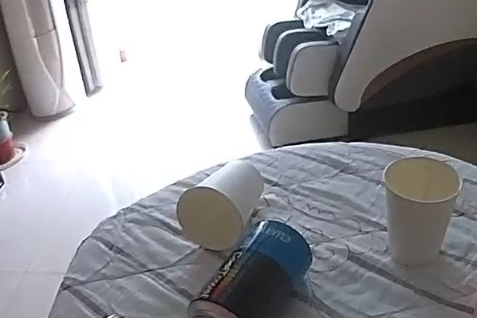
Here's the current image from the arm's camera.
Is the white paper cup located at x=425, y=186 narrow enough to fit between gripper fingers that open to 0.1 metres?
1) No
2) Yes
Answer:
2
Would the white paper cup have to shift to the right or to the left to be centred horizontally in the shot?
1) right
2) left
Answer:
2
